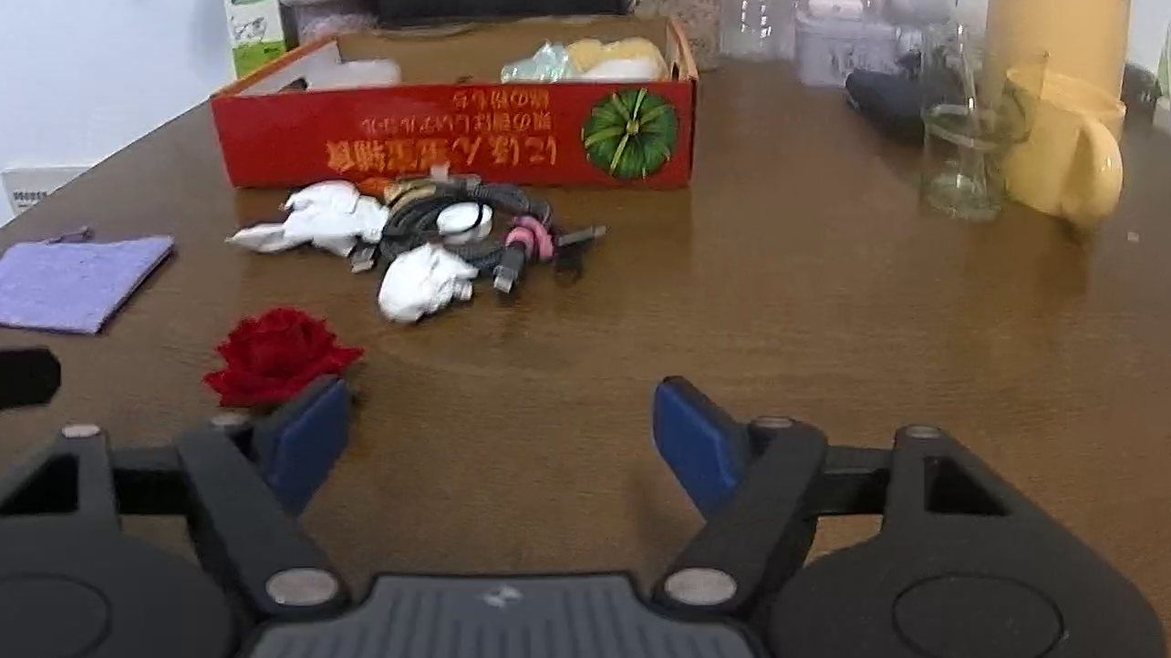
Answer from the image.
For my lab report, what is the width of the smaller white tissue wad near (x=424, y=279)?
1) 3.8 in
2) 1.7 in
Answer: 2) 1.7 in
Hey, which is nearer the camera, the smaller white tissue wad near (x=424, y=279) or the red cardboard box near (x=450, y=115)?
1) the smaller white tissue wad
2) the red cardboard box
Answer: 1) the smaller white tissue wad
